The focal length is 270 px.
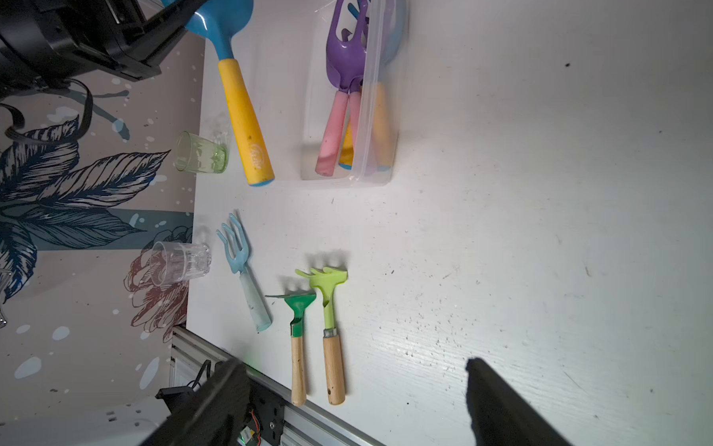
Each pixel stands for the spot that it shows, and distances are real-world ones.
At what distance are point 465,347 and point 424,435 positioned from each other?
4.36 inches

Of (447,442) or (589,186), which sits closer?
(589,186)

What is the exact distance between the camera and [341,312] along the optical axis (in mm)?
380

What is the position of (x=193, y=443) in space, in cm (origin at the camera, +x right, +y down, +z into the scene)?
(-4.1, 5.2, 6.7)

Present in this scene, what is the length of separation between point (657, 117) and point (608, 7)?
0.335 feet

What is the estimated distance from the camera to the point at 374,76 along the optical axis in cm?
25.9

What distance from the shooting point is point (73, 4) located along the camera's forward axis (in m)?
0.16

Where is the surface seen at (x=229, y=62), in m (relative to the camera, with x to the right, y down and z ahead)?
(-0.098, -0.115, 0.201)

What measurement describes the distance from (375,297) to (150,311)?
57.7 centimetres

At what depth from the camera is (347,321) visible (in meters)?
0.37

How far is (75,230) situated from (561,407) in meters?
0.79

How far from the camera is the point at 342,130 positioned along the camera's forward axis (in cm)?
35.3

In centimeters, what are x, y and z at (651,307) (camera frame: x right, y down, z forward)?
(23.3, 6.3, 21.8)

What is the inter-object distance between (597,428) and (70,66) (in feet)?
1.62

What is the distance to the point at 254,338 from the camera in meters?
0.48

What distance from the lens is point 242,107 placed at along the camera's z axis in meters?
0.20

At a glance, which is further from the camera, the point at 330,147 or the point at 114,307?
the point at 114,307

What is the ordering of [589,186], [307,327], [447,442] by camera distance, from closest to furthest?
[589,186]
[447,442]
[307,327]

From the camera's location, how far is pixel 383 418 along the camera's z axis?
338mm

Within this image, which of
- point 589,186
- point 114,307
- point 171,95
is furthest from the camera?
point 171,95

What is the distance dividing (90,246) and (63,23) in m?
0.53

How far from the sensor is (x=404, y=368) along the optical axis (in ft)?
1.07
